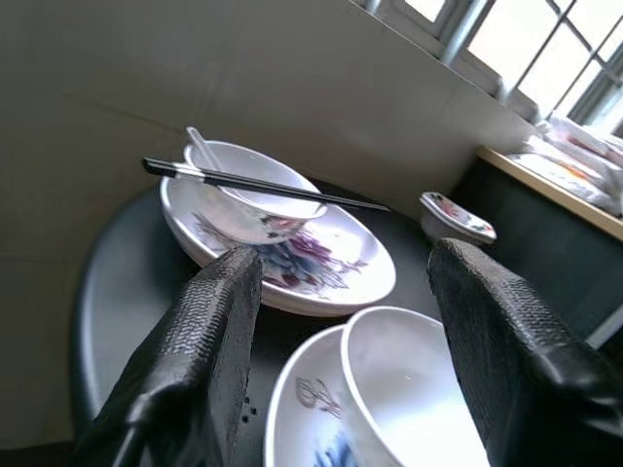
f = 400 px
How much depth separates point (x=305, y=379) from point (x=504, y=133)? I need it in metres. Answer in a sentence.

The depth gap between point (x=305, y=379) and the farther point (x=504, y=133) is 0.60 m.

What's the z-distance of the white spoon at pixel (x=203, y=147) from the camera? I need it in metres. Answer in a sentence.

The camera depth at the white spoon at pixel (x=203, y=147) is 0.35 m.

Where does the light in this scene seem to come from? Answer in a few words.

The window at upper right

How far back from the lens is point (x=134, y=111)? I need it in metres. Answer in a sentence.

In camera coordinates, point (x=134, y=111) has a depth of 0.47 m.

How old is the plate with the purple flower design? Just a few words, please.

Can't tell from the photo

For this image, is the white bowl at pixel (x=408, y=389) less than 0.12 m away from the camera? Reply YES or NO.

NO.

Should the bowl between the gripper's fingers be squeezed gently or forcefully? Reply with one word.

Gently

